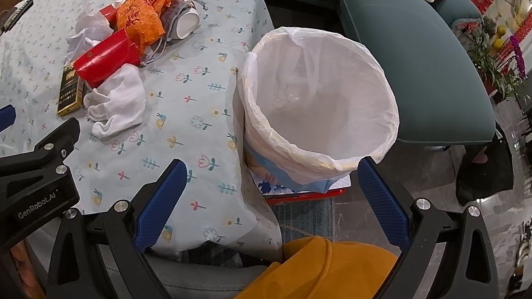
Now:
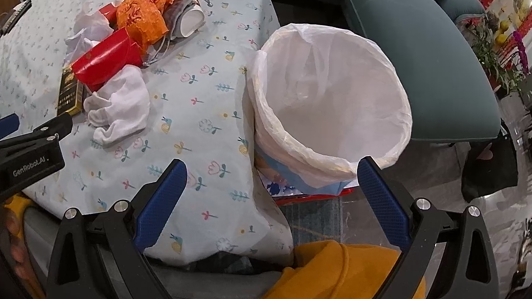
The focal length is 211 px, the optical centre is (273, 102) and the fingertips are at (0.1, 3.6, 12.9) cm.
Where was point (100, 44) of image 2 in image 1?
[100, 43]
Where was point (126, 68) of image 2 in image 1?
[125, 66]
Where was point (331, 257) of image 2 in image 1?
[314, 252]
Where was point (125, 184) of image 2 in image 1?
[120, 175]
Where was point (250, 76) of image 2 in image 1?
[241, 76]
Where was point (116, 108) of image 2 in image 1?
[115, 103]
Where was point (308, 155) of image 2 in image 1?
[292, 151]
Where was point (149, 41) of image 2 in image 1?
[146, 42]
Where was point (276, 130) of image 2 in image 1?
[263, 126]
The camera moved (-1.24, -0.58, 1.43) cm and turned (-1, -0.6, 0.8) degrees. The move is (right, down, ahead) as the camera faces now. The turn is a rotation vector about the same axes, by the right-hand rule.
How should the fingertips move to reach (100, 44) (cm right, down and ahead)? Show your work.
In image 1: (100, 43)
Lens distortion: too large to triangulate
Depth by eye: about 18.8 cm
Right of the camera: about -21.4 cm
Down from the camera: about -7.2 cm
Offset = (right, down, depth) - fingertips = (-21.4, -7.2, 18.8) - (0.1, 3.6, 12.9) = (-21.5, -10.8, 5.9) cm
If I closed now, would that point be between the fingertips? no
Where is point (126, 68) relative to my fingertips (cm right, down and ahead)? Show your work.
In image 1: (125, 66)
Lens distortion: too large to triangulate
Depth by eye: about 21.9 cm
Right of the camera: about -18.6 cm
Down from the camera: about -4.4 cm
Offset = (right, down, depth) - fingertips = (-18.6, -4.4, 21.9) - (0.1, 3.6, 12.9) = (-18.7, -8.0, 9.0) cm
If I closed now, would that point be between the fingertips? no
